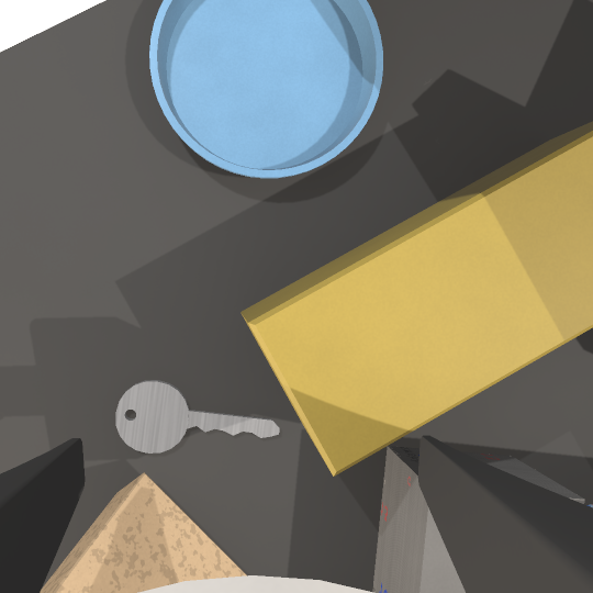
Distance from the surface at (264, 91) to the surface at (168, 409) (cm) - 11.6 cm
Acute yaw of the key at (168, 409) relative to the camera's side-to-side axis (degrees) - 2 deg
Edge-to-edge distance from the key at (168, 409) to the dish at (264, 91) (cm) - 7.6 cm
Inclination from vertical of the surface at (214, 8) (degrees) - 90 deg
